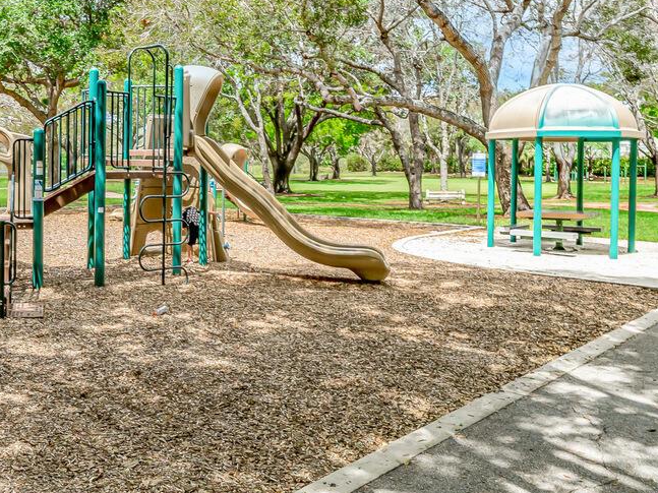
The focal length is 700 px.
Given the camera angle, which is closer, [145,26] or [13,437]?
[13,437]

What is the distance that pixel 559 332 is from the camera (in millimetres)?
7629

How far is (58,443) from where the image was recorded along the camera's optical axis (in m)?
4.01

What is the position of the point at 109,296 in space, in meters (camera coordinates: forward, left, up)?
(8.40, 2.77, -0.62)

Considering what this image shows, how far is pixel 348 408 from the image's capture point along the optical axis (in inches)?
198

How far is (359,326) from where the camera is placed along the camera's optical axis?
24.5ft

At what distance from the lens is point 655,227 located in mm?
19101

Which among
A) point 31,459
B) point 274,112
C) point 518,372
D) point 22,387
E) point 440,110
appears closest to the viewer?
point 31,459

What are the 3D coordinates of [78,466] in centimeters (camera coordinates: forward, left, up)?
(374, 140, -122)

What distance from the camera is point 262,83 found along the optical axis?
81.9ft

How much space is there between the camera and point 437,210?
2371 cm

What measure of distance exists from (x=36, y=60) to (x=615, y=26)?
16.7m

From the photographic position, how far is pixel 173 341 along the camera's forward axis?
6.51 meters

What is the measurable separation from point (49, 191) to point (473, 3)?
49.8 ft

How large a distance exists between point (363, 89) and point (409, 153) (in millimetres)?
2837

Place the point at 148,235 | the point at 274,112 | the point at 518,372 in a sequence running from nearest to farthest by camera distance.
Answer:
the point at 518,372, the point at 148,235, the point at 274,112

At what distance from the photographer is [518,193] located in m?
21.7

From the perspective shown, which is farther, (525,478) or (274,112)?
(274,112)

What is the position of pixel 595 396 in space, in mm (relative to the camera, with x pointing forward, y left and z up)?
(5596, -1829, -1069)

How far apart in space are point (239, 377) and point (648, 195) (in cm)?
3630

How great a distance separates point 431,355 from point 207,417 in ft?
8.23

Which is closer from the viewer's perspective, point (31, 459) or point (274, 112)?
point (31, 459)

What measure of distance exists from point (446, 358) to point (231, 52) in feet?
54.4
